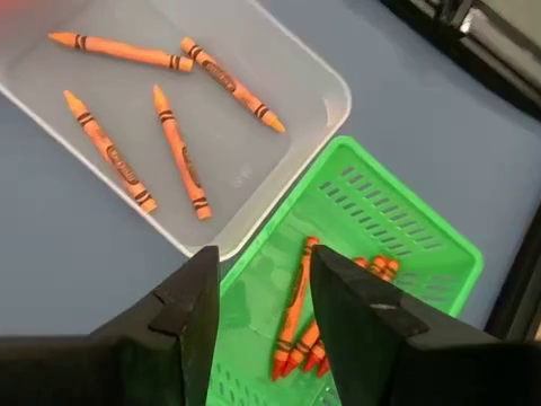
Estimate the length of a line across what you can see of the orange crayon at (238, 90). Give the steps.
Actual span ≈ 9.3 cm
Edge pixels: (182, 40), (284, 131)
Apparent span = √((284 − 182)² + (131 − 40)²) = 137 px
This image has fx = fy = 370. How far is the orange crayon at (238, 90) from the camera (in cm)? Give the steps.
Distance from the camera = focal length × actual span / apparent span = 370 × 9.3 / 137 = 25.1 cm
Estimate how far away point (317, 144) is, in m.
0.203
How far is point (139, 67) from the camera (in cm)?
24.5
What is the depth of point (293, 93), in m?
0.239
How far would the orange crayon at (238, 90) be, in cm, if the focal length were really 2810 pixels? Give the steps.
Distance from the camera = focal length × actual span / apparent span = 2810 × 9.3 / 137 = 190.8 cm
